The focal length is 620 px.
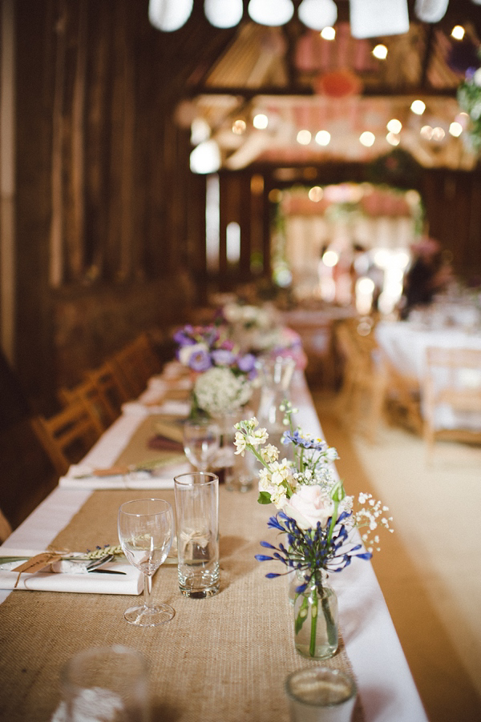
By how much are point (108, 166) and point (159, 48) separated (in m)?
2.33

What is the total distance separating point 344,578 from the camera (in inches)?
48.3

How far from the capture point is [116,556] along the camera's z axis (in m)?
1.23

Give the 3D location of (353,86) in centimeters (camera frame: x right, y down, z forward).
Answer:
(130, -317, 714)

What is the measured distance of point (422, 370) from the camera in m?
5.18

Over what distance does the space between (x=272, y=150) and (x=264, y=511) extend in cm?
1248

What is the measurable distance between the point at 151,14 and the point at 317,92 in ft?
16.4

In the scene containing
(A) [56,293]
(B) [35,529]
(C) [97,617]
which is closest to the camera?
(C) [97,617]

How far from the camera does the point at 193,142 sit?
1165 cm

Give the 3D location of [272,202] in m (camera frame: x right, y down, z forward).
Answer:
(0.66, -3.23, 12.63)

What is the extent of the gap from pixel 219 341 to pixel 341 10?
5.37m

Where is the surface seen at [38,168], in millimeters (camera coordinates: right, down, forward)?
(-1229, -1171, 3762)

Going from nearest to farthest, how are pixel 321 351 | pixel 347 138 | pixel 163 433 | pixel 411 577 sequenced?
pixel 163 433
pixel 411 577
pixel 321 351
pixel 347 138

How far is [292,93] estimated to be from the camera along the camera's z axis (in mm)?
9312

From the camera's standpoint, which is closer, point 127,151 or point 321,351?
point 127,151

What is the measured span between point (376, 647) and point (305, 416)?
1.51m

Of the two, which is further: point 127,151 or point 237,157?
point 237,157

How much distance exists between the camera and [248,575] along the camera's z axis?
3.98 ft

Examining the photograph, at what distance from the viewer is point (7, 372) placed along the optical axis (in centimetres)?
352

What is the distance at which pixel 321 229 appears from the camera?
53.2 ft

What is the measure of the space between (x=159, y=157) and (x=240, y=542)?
7300mm

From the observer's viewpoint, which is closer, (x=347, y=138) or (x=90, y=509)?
(x=90, y=509)

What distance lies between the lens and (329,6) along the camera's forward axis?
14.7 feet
